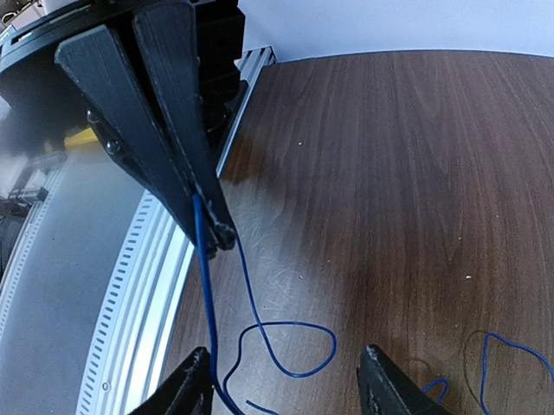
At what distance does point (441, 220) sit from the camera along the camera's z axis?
0.256m

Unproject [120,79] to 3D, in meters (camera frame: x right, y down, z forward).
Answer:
(-0.045, -0.036, 0.069)

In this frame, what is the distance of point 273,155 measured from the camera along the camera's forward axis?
1.201 ft

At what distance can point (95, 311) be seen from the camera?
0.326 meters

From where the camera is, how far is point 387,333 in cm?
22.2

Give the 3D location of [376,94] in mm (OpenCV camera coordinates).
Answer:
(130, -152, 369)

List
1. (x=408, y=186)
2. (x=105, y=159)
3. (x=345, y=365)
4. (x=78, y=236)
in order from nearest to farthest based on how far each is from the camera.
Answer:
(x=345, y=365) → (x=408, y=186) → (x=78, y=236) → (x=105, y=159)

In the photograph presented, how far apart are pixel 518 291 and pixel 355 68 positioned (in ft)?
1.227

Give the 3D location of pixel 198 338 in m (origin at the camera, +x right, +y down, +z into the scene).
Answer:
(-0.084, 0.136, 0.271)

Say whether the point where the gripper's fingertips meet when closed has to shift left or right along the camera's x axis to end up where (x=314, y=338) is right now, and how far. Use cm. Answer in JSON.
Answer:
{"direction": "right", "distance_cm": 2.8}

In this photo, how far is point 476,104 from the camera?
30.9 centimetres

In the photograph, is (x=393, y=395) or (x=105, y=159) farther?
(x=105, y=159)

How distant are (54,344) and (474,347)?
534mm

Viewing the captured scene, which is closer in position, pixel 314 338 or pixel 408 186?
pixel 314 338

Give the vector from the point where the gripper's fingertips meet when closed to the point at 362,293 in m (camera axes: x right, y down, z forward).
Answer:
(0.070, 0.024, 0.155)

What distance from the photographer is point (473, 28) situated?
1.228 feet

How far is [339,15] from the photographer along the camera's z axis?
1.432ft

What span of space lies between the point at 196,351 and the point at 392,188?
0.261m

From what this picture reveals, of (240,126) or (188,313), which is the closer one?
(188,313)

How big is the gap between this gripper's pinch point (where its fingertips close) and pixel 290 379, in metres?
0.166

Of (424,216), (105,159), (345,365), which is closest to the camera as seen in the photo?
(345,365)

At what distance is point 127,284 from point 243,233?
6.71 inches

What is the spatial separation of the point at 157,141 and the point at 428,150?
304 mm

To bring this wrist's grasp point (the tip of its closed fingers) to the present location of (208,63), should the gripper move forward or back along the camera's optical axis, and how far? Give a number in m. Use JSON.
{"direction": "forward", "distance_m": 0.030}

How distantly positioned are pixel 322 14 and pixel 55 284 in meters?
0.657

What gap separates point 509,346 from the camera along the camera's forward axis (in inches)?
6.95

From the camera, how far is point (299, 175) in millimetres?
338
